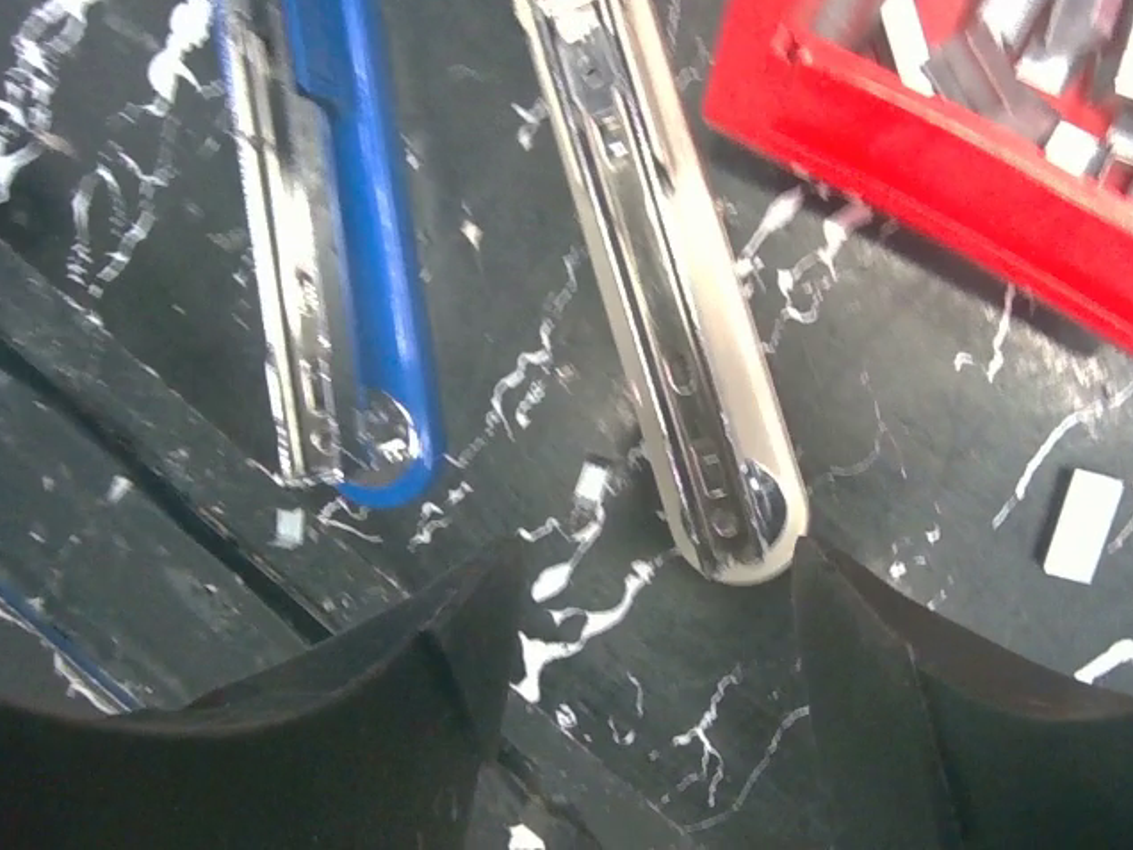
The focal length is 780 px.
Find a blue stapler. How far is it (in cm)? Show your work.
Position in the image: (301, 40)
Endpoints: (253, 258), (413, 236)
Apparent span = sqrt((413 - 253)**2 + (258 - 236)**2) = 162 px
Real span ~ 4.0 cm
Distance from the camera = focal length * real span / apparent span = 780 * 4.0 / 162 = 19.3 cm
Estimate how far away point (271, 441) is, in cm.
22.9
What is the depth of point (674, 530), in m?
0.212
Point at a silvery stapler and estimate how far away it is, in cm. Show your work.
Position in the image: (715, 439)
Endpoints: (604, 298), (732, 259)
Apparent span = sqrt((732 - 604)**2 + (298 - 259)**2) = 134 px
Real span ~ 3.4 cm
Distance from the camera = focal length * real span / apparent span = 780 * 3.4 / 134 = 19.8 cm
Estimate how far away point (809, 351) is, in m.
0.201
